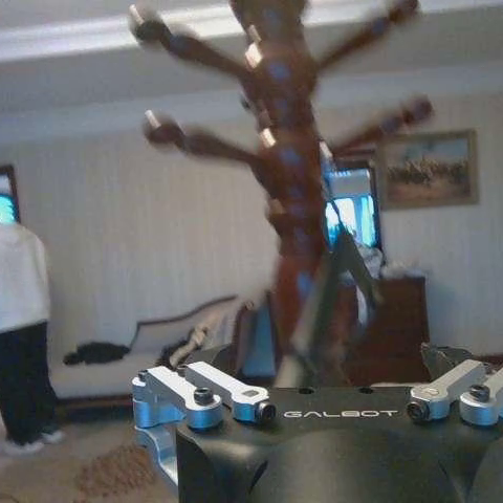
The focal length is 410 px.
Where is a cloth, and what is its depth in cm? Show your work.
Position in the image: (6, 254)
Edges: (3, 224), (12, 329)
Apparent size = sqrt((12 - 3)^2 + (329 - 224)^2) = 105 px
Physical size ≈ 64.6 cm
Distance from the camera = focal length * physical size / apparent size = 410 * 64.6 / 105 = 252.2 cm
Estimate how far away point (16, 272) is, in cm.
253.0
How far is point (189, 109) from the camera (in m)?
3.478
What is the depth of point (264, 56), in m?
0.430
